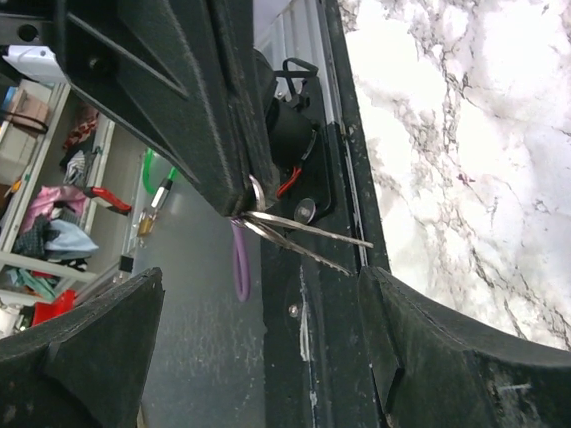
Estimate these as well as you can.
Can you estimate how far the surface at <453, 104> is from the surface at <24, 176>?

The segment joining the surface at <24, 176> and the surface at <453, 104> has a length of 2.12 m.

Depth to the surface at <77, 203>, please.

The estimated depth of the surface at <77, 203> from the camera is 2.02 m.

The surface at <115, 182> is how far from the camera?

From where the picture was taken, the surface at <115, 182> is about 2.40 m away.

